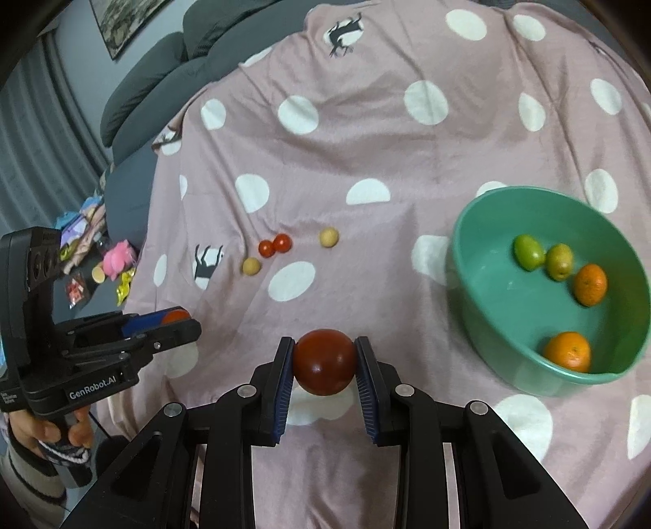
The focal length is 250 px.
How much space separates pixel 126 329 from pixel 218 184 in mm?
342

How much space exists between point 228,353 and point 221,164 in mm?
338

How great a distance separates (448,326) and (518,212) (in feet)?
0.504

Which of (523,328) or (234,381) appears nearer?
(523,328)

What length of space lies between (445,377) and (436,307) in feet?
0.201

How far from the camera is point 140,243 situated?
0.636m

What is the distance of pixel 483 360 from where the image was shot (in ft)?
0.553

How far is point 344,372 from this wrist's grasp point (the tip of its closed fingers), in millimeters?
29

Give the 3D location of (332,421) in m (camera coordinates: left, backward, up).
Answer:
(-0.006, -0.153, -0.099)

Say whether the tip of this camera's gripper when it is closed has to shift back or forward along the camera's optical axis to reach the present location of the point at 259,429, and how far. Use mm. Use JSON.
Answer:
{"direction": "back", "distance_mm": 63}

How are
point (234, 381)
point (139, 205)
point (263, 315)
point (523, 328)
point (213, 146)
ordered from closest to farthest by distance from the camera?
point (523, 328) < point (234, 381) < point (263, 315) < point (213, 146) < point (139, 205)

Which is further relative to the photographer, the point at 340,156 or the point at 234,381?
the point at 340,156

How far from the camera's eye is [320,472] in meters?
0.142

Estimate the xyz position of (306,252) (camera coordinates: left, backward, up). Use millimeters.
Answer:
(26, -367, 38)

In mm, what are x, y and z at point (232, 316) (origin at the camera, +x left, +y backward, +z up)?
(125, -324, -52)

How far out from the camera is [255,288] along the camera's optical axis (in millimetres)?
351

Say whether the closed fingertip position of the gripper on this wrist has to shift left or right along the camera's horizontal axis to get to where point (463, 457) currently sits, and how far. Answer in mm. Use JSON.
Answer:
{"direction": "right", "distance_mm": 41}

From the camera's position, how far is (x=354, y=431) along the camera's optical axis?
0.143 metres

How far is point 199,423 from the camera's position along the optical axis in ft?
0.208

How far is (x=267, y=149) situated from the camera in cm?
39.4

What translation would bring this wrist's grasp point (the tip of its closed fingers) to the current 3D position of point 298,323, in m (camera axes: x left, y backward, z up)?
(0.030, -0.148, -0.014)

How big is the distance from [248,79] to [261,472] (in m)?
0.553

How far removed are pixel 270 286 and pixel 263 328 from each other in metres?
0.072

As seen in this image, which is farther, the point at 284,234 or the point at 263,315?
the point at 284,234

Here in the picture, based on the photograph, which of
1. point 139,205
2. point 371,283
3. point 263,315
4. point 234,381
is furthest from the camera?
point 139,205

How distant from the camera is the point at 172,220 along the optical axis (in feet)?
1.523

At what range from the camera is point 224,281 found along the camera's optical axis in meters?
0.348
